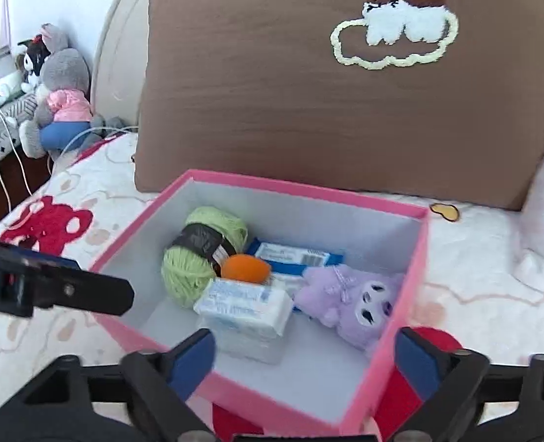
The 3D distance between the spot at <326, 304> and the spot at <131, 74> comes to eighty-one centimetres.
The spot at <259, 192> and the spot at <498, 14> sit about thirty-three centimetres from each other.
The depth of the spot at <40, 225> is sixty centimetres.
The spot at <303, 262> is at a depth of thirty-nine centimetres.
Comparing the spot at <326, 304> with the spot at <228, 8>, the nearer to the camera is the spot at <326, 304>.
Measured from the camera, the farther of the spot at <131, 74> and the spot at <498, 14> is the spot at <131, 74>.
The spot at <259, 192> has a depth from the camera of forty centimetres.
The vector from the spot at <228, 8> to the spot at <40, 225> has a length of fifty centimetres.
